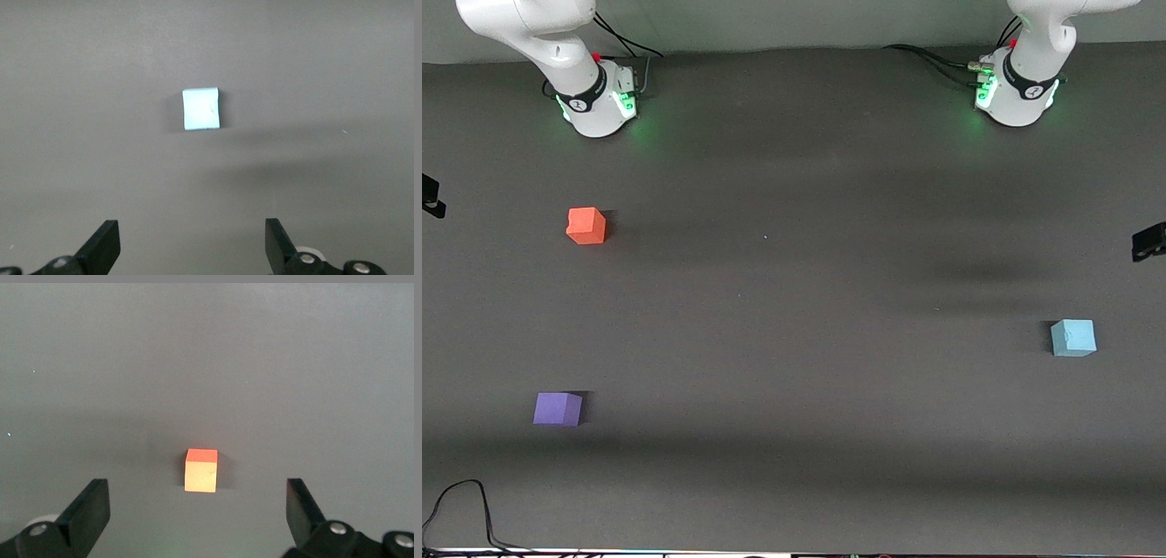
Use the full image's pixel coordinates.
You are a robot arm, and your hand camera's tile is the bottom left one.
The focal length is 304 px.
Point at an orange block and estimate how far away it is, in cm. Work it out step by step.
Location: (201, 470)
Edge pixels: (199, 491), (202, 449)
Apparent size = √((202 − 199)² + (491 − 449)²) = 42 px
Actual size ≈ 8.4 cm
Distance = focal length × actual size / apparent size = 304 × 8.4 / 42 = 60.8 cm
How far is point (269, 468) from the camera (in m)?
0.639
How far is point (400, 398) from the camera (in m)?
0.607
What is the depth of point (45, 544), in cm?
9.7
